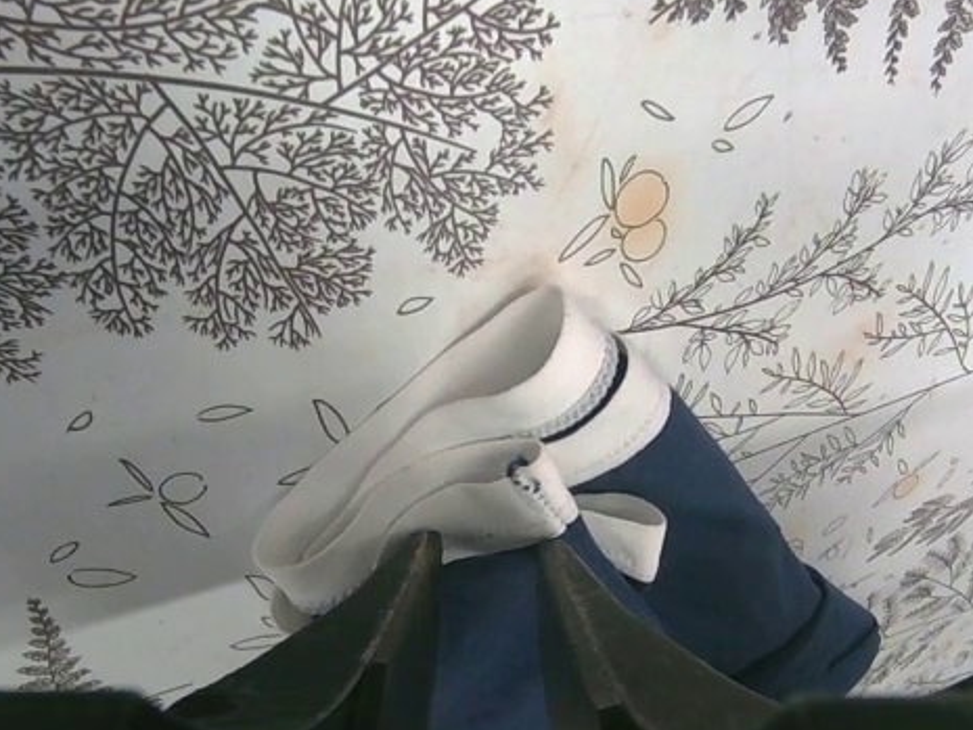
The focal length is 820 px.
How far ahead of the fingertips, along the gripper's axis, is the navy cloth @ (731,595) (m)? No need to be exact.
Around 0.02 meters.
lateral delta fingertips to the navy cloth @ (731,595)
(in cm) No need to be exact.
6 centimeters to the right.
